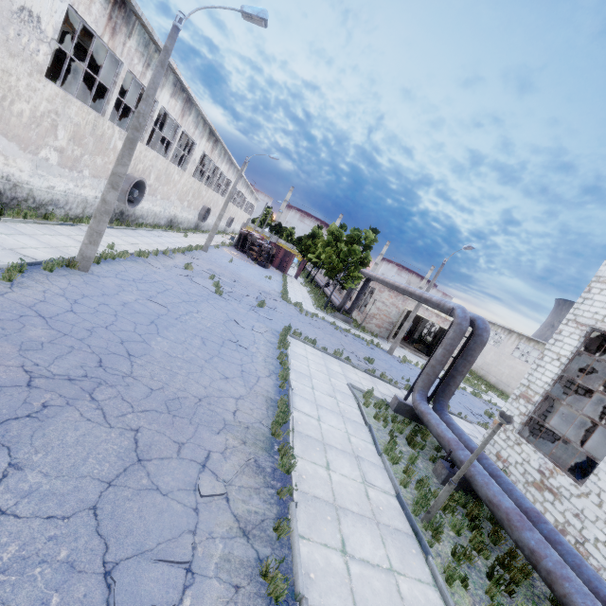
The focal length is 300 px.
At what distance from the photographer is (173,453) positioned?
218 inches

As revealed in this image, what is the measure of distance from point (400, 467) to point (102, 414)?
8.01m

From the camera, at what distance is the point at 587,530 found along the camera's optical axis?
9172 millimetres

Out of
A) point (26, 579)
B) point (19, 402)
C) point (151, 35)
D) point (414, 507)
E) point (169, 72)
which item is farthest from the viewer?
point (169, 72)

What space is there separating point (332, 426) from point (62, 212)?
53.5ft

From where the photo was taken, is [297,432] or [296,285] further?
[296,285]

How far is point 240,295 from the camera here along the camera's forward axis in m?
18.5

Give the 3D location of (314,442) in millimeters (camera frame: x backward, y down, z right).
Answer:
(-8070, 3720, 315)

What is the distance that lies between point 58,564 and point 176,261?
1713cm

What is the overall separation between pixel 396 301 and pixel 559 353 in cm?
1931

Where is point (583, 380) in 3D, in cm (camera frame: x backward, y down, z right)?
(-1323, 337, 1226)

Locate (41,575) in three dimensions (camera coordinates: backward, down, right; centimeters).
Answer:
(-325, 292, -280)

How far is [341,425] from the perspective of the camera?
9.69 metres

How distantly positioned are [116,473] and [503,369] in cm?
4639

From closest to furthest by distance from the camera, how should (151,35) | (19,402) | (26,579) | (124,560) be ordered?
(26,579) < (124,560) < (19,402) < (151,35)

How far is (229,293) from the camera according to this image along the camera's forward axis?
59.2 feet

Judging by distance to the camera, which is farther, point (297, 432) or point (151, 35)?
point (151, 35)

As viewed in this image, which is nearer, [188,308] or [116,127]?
[188,308]

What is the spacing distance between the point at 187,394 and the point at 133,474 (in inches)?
101

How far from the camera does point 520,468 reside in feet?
38.5

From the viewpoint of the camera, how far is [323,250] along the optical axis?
137ft

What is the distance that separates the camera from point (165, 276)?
14.9m

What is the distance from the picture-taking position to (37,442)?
4508 millimetres
